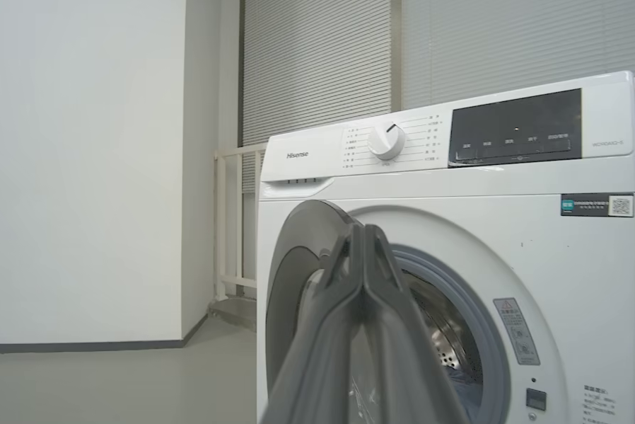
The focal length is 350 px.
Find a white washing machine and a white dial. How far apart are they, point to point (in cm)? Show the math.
White washing machine: pixel (491, 178), depth: about 40.3 cm
White dial: pixel (388, 136), depth: about 48.2 cm
Difference in the image plane: about 12.6 cm
Depth difference = 48.2 - 40.3 = 7.9 cm
Straight-line distance = sqrt(difference in the image plane^2 + depth difference^2) = sqrt(12.6^2 + 7.9^2) = 14.9 cm
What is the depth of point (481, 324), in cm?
40.7
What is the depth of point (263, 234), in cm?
63.8
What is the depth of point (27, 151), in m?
1.340
